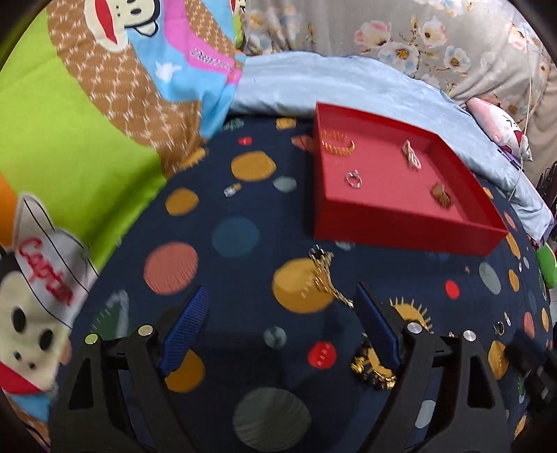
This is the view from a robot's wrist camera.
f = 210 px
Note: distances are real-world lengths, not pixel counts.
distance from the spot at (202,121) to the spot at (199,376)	33 centimetres
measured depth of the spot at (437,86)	73 centimetres
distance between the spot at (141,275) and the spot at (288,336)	13 centimetres
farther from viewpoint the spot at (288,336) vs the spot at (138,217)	The spot at (138,217)
